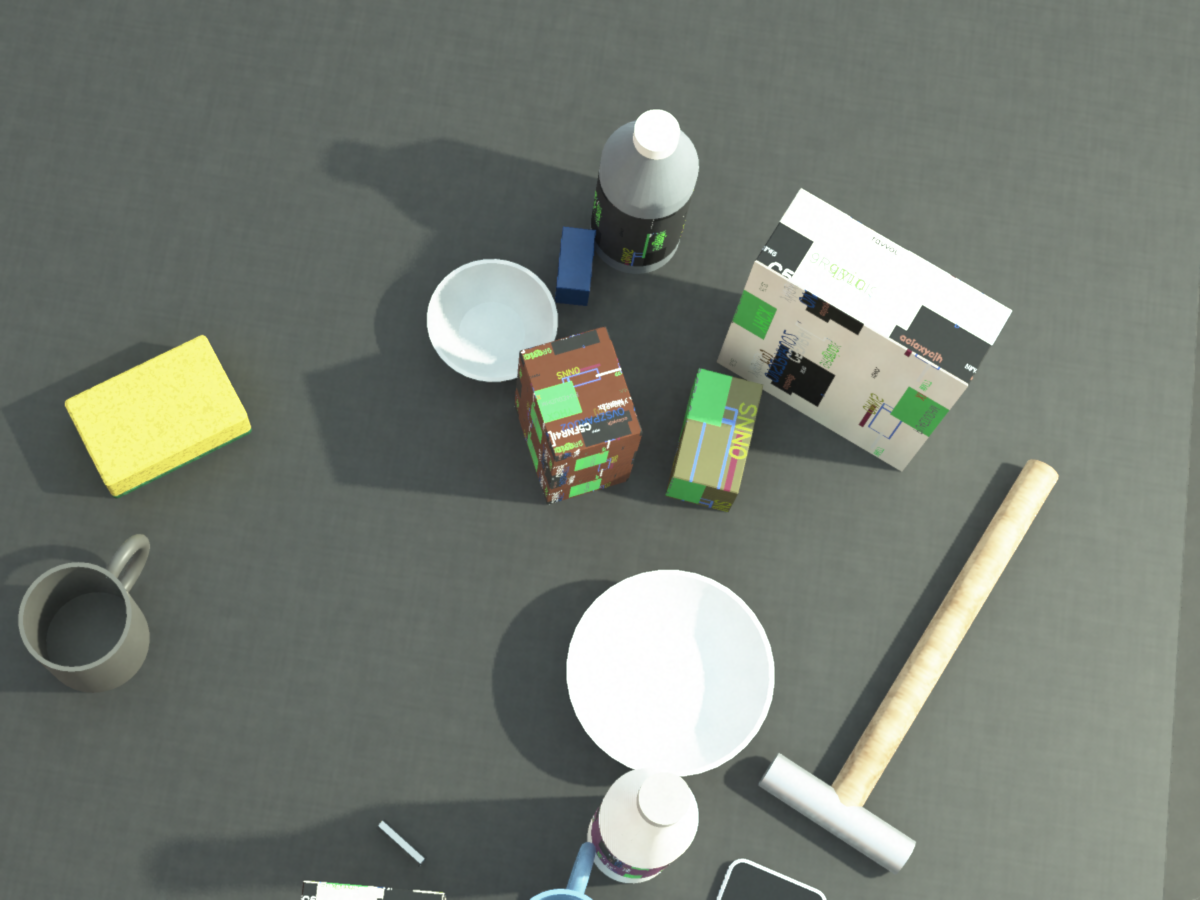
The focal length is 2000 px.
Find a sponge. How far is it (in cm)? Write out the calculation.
Position in the image: (158, 416)
Opposite edges: (88, 451), (228, 381)
Size in the image = √((228 - 88)² + (451 - 381)²) = 157 px
Real size ≈ 10.7 cm
Depth = focal length × real size / size in the image = 2000 × 10.7 / 157 = 136.3 cm
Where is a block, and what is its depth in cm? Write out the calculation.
Position in the image: (575, 266)
Opposite edges: (571, 304), (579, 228)
Size in the image = √((579 - 571)² + (304 - 228)²) = 76 px
Real size ≈ 5.5 cm
Depth = focal length × real size / size in the image = 2000 × 5.5 / 76 = 144.7 cm
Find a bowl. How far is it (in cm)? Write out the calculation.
Position in the image: (490, 318)
Opposite edges: (445, 361), (534, 275)
Size in the image = √((534 - 445)² + (361 - 275)²) = 124 px
Real size ≈ 9.0 cm
Depth = focal length × real size / size in the image = 2000 × 9.0 / 124 = 145.2 cm
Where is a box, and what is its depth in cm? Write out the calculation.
Position in the image: (858, 331)
Opposite edges: (751, 271), (961, 393)
Size in the image = √((961 - 751)² + (393 - 271)²) = 243 px
Real size ≈ 15.6 cm
Depth = focal length × real size / size in the image = 2000 × 15.6 / 243 = 128.4 cm
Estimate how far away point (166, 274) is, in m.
1.461
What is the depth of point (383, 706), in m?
1.382
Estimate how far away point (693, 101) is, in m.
1.531
